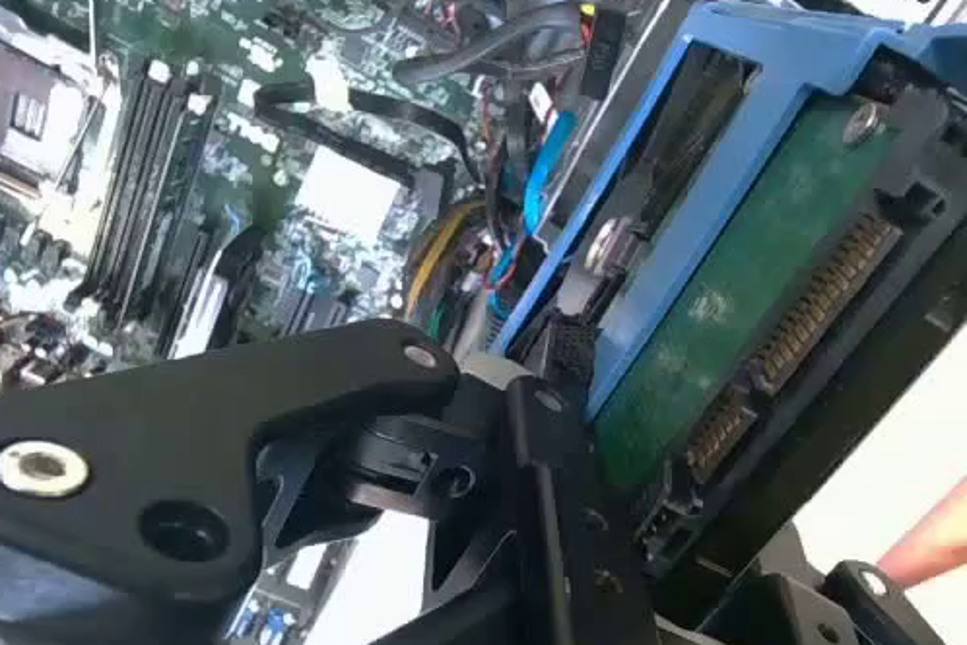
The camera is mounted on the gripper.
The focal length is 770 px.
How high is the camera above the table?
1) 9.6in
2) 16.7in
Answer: 2
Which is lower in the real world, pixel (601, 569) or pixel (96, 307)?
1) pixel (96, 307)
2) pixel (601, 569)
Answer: 1
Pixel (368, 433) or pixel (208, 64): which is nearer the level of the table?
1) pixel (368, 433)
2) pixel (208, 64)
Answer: 2
